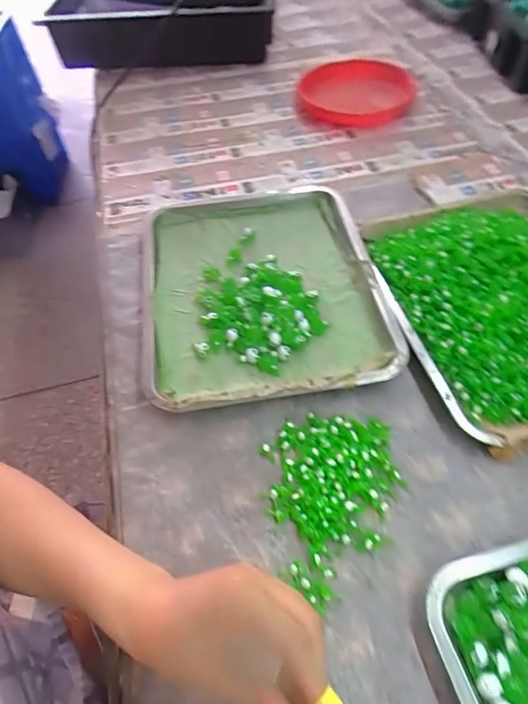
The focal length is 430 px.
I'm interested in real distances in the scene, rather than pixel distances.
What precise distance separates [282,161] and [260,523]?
0.525m

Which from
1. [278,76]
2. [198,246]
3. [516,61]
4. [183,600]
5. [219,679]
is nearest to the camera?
[219,679]

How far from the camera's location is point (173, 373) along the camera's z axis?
44.4 centimetres

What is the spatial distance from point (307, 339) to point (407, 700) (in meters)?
0.300

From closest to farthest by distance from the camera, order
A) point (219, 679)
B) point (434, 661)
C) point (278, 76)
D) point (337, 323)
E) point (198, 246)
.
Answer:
point (219, 679) → point (434, 661) → point (337, 323) → point (198, 246) → point (278, 76)

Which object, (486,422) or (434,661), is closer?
(434,661)

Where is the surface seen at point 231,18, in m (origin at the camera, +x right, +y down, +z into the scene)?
(-0.065, -0.677, 0.872)

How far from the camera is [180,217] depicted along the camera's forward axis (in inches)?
22.69

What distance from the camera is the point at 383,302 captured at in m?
0.462

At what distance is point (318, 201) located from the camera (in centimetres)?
57.0

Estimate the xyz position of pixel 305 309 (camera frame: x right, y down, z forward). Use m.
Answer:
(0.046, -0.046, 0.472)

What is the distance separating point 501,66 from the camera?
0.708 m

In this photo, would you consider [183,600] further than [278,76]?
No

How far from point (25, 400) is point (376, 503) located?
124.1 cm

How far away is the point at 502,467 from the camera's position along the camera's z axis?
374 millimetres

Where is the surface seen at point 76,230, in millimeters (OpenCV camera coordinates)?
(-736, -477, 1687)

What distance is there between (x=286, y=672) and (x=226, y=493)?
16.9cm

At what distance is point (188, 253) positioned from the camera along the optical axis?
536 millimetres

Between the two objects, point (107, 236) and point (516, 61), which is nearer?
point (107, 236)

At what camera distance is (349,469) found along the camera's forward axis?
370mm

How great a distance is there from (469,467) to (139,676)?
0.305m

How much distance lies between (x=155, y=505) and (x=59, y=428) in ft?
3.314

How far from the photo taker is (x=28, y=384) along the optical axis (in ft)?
4.328
